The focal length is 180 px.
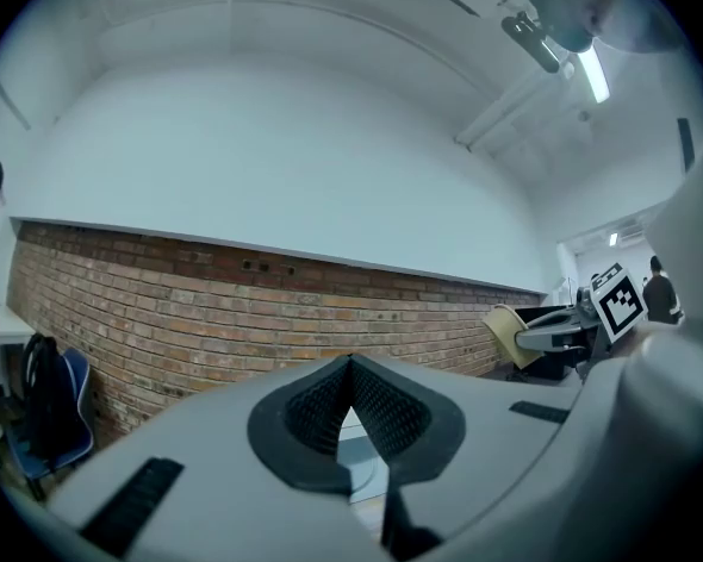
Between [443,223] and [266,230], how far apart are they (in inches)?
39.49

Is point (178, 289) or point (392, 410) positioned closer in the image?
point (392, 410)

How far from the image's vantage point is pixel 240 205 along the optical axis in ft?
2.02

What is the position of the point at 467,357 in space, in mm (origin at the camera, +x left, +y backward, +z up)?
(-823, -1115, -553)

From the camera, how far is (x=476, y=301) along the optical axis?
4.012 ft

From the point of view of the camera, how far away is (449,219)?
1.06 metres

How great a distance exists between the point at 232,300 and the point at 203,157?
0.67 m

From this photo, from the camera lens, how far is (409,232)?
2.965ft

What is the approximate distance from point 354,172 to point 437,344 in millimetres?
1102

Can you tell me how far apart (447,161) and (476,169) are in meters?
0.49

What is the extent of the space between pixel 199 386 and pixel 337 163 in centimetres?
122.4

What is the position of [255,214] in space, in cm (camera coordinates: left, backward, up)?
(38.2, -63.4, 26.2)

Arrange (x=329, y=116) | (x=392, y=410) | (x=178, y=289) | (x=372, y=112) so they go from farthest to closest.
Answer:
(x=372, y=112) > (x=329, y=116) > (x=178, y=289) > (x=392, y=410)

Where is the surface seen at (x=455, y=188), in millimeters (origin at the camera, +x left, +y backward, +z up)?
(-793, -1157, 687)

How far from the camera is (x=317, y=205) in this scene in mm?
737

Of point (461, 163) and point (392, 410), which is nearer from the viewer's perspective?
point (392, 410)

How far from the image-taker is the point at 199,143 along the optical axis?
556 mm

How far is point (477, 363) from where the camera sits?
114.9 centimetres

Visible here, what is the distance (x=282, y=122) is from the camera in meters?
0.73

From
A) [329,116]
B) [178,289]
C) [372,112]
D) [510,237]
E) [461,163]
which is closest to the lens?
[178,289]

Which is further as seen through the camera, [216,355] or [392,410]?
[216,355]

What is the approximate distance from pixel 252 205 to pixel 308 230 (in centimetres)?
25.5

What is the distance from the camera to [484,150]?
1.63 metres
